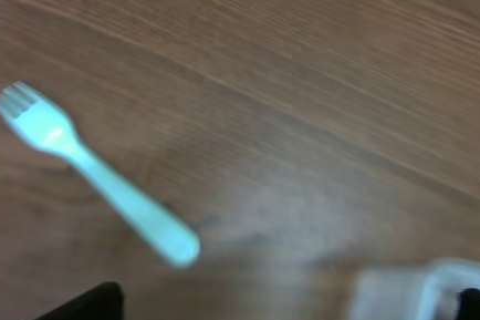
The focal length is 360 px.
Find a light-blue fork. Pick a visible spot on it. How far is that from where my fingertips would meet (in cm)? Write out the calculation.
Where the fingertips would meet: at (289, 301), depth: about 9.5 cm
Light-blue fork: at (40, 122), depth: about 22.9 cm
Forward = object depth - fingertip depth = 22.9 - 9.5 = 13.4 cm
Right of the fingertips: about -16.1 cm
Down from the fingertips: about -6.7 cm
Straight-line distance = sqrt(forward^2 + right^2 + down^2) = sqrt(13.4^2 + (-16.1)^2 + (-6.7)^2) = 22.0 cm
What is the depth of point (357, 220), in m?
0.273
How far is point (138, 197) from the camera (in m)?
0.237
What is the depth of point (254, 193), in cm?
25.7
